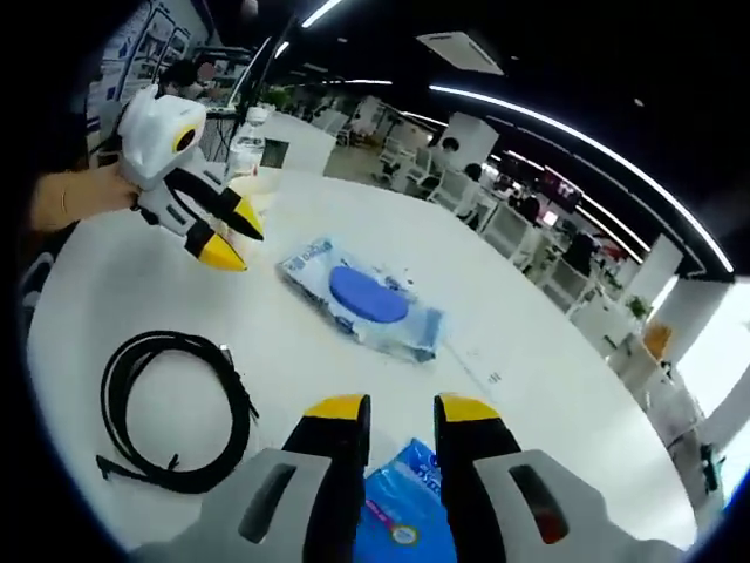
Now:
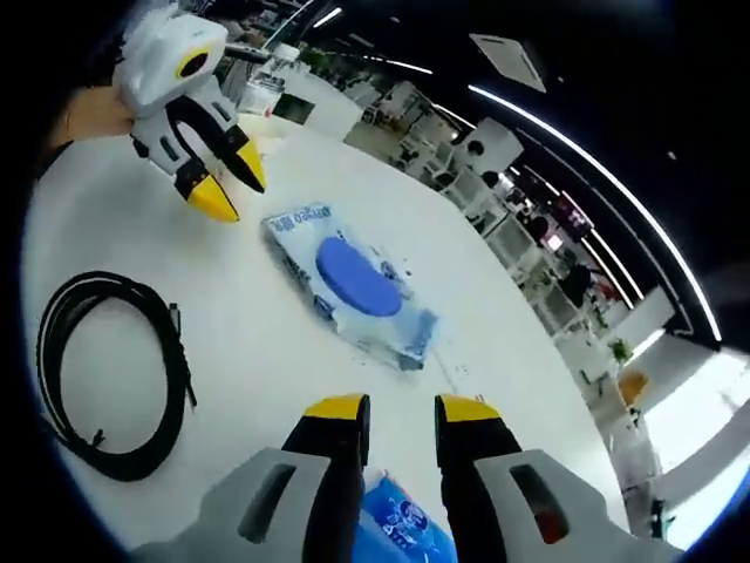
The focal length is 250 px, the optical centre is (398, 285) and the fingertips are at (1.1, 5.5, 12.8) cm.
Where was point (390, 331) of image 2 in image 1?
[402, 332]
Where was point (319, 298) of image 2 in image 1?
[339, 317]
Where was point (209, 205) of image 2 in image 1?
[220, 259]
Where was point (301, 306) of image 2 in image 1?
[325, 327]
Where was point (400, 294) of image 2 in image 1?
[406, 301]
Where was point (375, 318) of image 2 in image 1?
[388, 324]
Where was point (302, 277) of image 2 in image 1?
[322, 303]
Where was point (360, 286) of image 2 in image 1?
[370, 301]
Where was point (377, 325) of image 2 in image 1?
[391, 329]
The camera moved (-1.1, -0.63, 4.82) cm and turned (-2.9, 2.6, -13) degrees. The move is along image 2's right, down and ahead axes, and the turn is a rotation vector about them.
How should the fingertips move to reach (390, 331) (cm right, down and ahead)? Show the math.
In image 1: (402, 332)
Lens distortion: small
With the camera's turn undone = (402, 332) rotated by (2.9, -2.6, 13) degrees = (382, 318)
Disparity in y = 318 - 331 = -13 px
Pixels from centre = 318 - 285 = 33 px
Depth = (focal length × move down - pixels from centre × move ahead) / disparity = (250 × (-0.63) - 33 × 4.82) / (-13) = (-157.5 - 159.06) / (-13) = -316.56 / (-13) = 24.4 cm
Right of the camera = (x - centre x) × depth / focal length = (390 - 398) × 24.4 / 250 = -0.8 cm
Down from the camera = (y - centre y) × depth / focal length = (331 - 285) × 24.4 / 250 = 4.5 cm
Offset = (right, down, depth) - fingertips = (-0.8, 4.5, 24.4) - (1.1, 5.5, 12.8) = (-1.9, -1.0, 11.6) cm
Would closing now pinch that exact spot? no
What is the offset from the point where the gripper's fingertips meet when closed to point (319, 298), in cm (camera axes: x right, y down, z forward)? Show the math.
In image 1: (339, 317)
Lens distortion: small
With the camera's turn undone = (339, 317) rotated by (2.9, -2.6, 13) degrees = (323, 289)
Disparity in y = 289 - 298 = -9 px, too small to triangulate
Depth ≈ 21.1 cm
Right of the camera ≈ -7.0 cm
Down from the camera ≈ 1.1 cm
Offset = (right, down, depth) - fingertips = (-7.0, 1.1, 21.1) - (1.1, 5.5, 12.8) = (-8.1, -4.4, 8.3) cm
Would closing now pinch that exact spot? no
